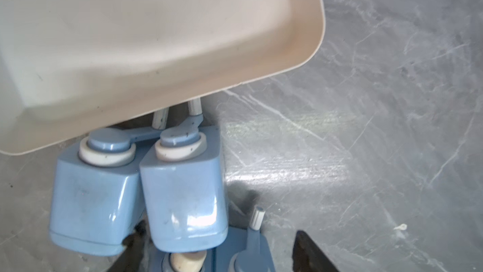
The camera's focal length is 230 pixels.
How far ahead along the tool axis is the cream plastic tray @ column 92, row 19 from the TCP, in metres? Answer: About 0.143 m.
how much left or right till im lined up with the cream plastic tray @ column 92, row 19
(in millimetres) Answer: Left 111 mm.
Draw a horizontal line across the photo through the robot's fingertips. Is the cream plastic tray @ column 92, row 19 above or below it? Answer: Above.
